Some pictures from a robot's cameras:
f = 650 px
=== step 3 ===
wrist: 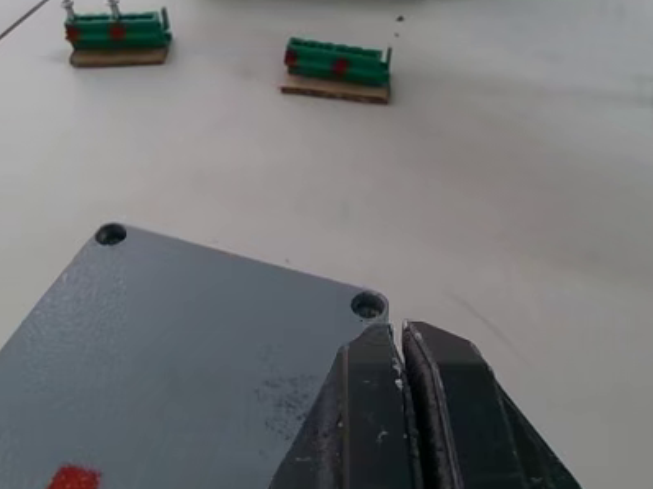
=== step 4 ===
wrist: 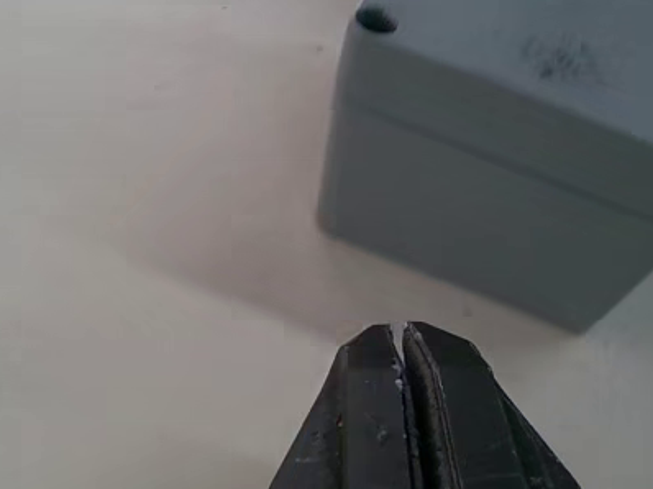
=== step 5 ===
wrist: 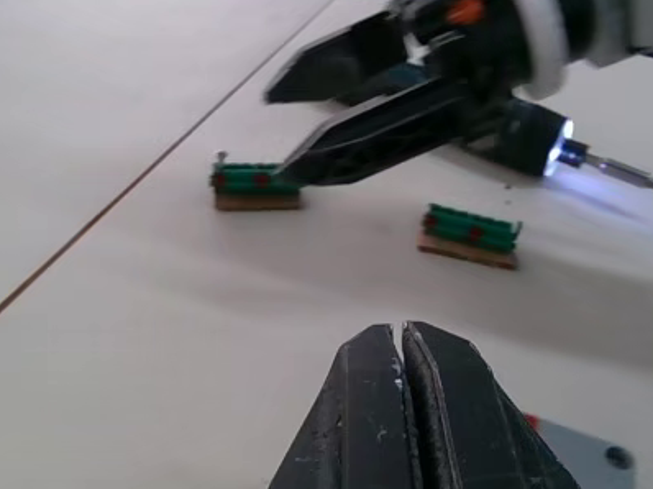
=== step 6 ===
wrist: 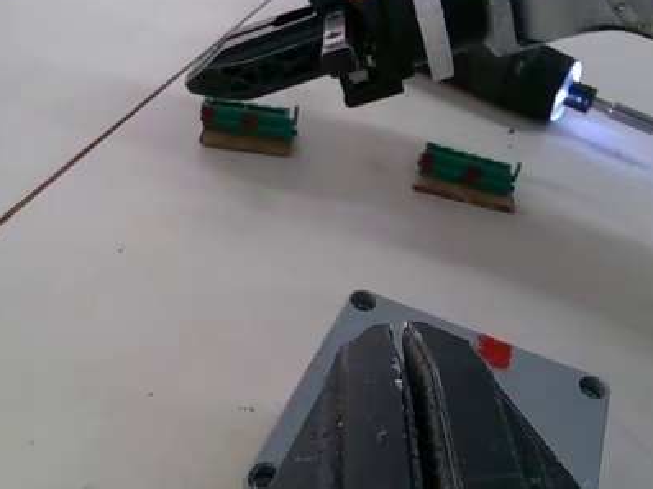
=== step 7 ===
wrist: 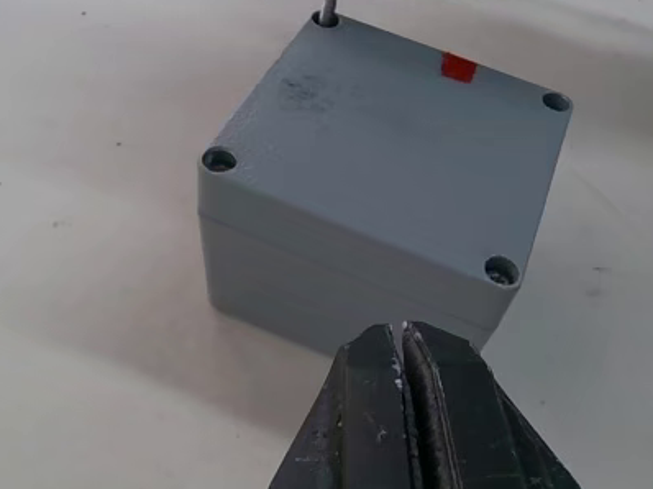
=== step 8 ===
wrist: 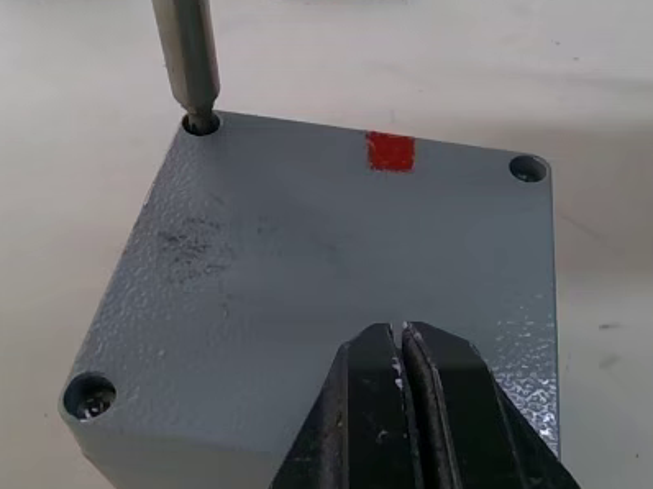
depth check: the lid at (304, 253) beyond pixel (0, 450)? no
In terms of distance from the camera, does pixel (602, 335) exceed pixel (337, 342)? yes
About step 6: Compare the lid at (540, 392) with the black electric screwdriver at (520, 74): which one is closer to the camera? Pretty sure it's the lid.
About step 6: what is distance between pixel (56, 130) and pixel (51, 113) ~0.6 in
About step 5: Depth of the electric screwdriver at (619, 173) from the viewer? The camera is 15.8 in from the electric screwdriver at (619, 173).
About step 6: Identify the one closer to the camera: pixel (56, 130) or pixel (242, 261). Pixel (242, 261) is the nearer one.
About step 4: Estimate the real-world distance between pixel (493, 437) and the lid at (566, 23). Just about 3.4 in.
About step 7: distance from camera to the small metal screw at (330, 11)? Approximately 7.0 in.
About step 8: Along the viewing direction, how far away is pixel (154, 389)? Approximately 3.8 in.
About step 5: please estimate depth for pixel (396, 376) It's about 3.0 in away.
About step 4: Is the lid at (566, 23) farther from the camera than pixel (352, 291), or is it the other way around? Pixel (352, 291) is the farther one.
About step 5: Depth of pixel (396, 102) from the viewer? It's roughly 10.5 in from the lens.
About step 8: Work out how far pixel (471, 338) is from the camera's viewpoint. I'd say 4.0 in.
